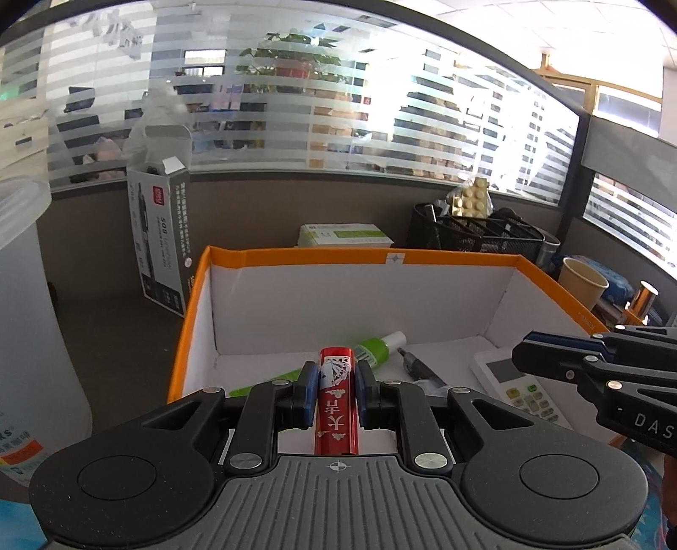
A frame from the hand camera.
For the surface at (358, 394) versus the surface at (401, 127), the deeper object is the surface at (401, 127).
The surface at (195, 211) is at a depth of 11.9 inches.
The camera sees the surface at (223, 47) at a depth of 8.7 inches.
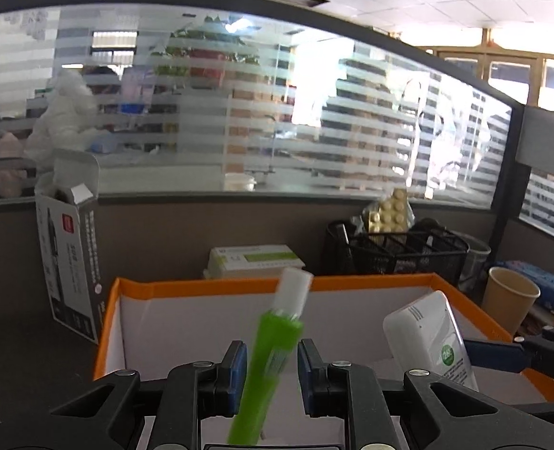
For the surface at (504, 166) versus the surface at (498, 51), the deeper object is the surface at (498, 51).
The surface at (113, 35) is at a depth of 11.1 inches.
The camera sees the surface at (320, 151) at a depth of 16.3 inches.
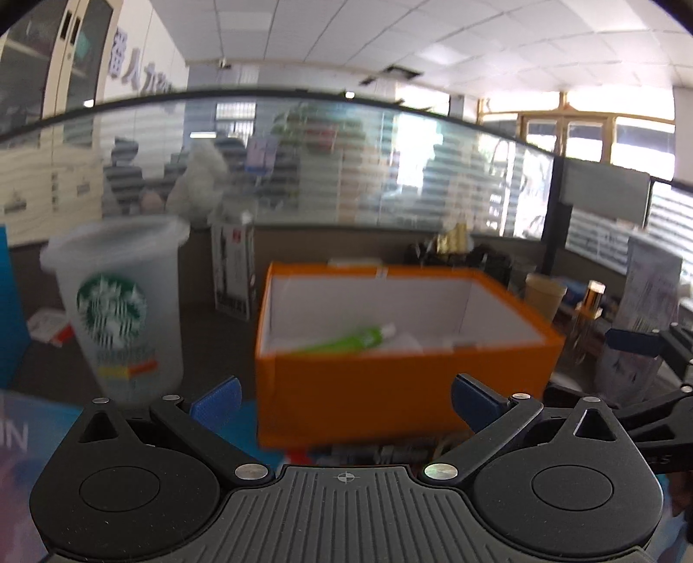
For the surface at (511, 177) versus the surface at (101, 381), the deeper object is the surface at (511, 177).
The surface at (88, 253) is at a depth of 7.6 inches.
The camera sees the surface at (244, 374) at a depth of 13.9 inches.
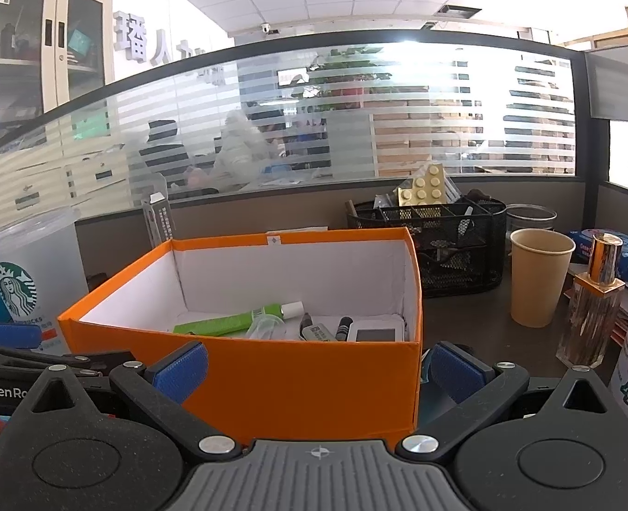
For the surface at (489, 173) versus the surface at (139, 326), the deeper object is the surface at (489, 173).
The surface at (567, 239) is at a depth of 11.8 inches.
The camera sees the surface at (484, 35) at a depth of 15.2 inches.
